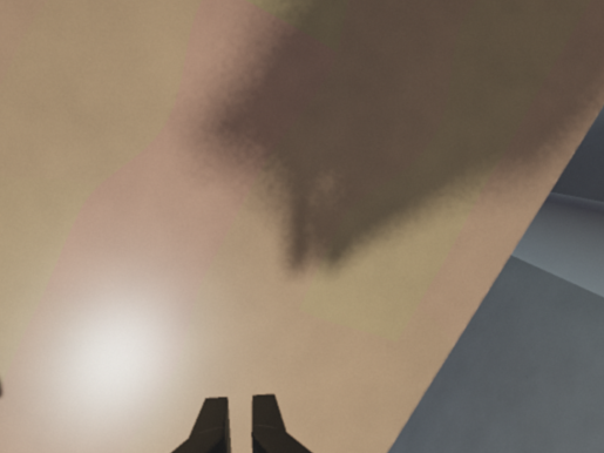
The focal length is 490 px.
Taking the spot at pixel <472, 265> as the reference, how far behind it is the spot at pixel <520, 326> in depth in millimetres? Number only.
498
Which one is more distant from the lens: the spot at pixel <102, 432> or the spot at pixel <504, 297>?
spot at pixel <504, 297>
Is the spot at pixel <163, 116> or the spot at pixel <435, 432> the nearer one?
spot at pixel <163, 116>
How far apart, point to point, are the spot at pixel <520, 326> and the spot at pixel <170, 433> in millimetres? Number only.
608
Can you measure the spot at pixel <435, 432> to the spot at pixel <163, 116> in millimetres? Number only.
705
